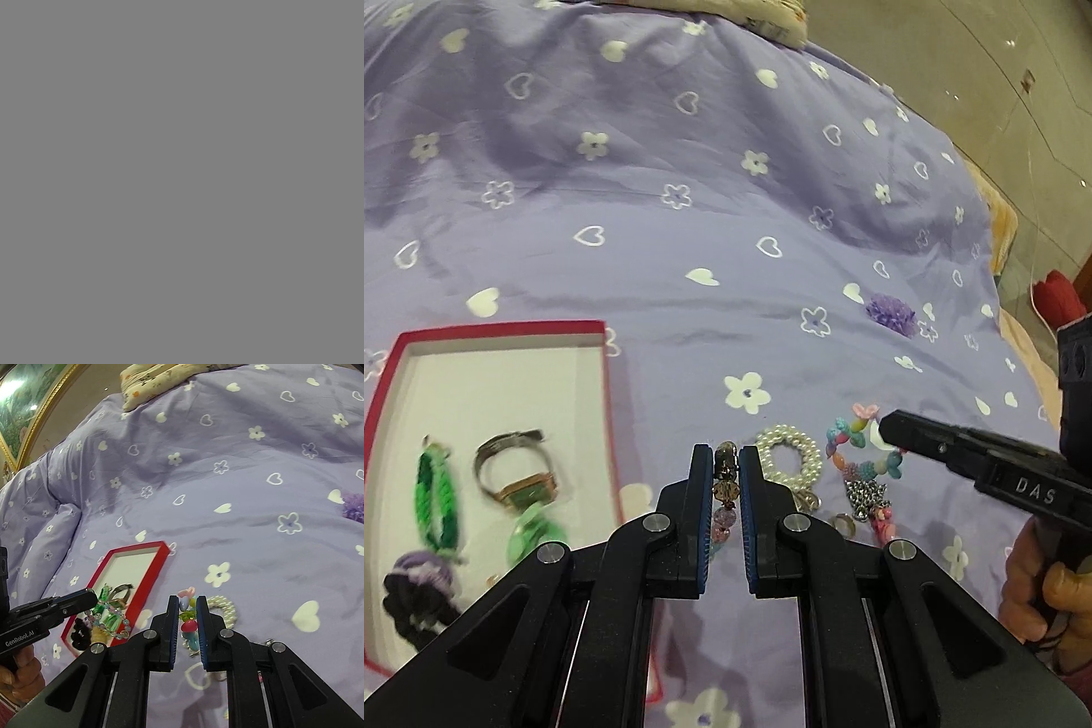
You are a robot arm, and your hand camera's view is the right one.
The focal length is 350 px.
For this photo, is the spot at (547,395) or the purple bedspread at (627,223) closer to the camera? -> spot at (547,395)
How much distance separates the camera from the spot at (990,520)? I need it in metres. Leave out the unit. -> 0.266
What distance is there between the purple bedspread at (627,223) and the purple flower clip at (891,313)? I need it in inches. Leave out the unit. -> 14.6
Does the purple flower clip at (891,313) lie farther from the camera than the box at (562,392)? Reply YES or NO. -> YES.
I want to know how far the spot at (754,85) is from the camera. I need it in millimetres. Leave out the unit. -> 400
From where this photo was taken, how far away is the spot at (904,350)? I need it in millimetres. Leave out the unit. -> 426
